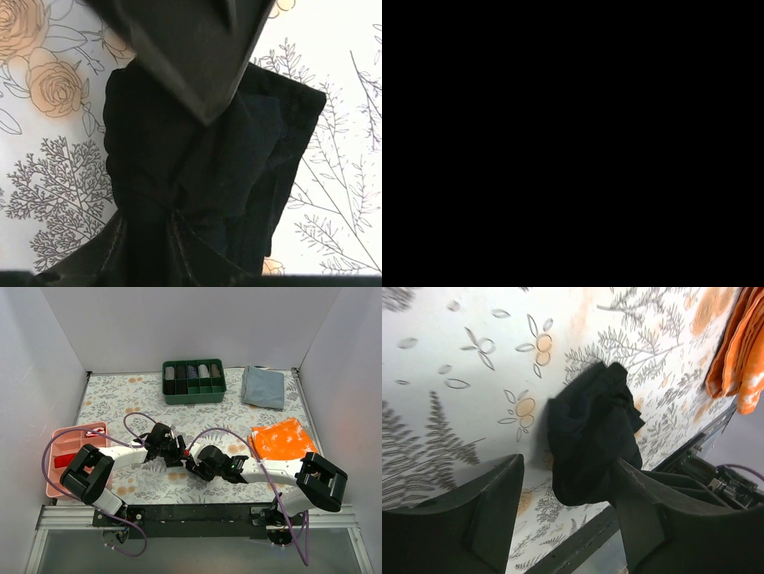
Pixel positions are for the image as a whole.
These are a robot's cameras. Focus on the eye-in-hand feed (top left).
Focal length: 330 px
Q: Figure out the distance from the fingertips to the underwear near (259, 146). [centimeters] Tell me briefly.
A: The straight-line distance between the gripper tips and the underwear near (259, 146) is 6 cm.
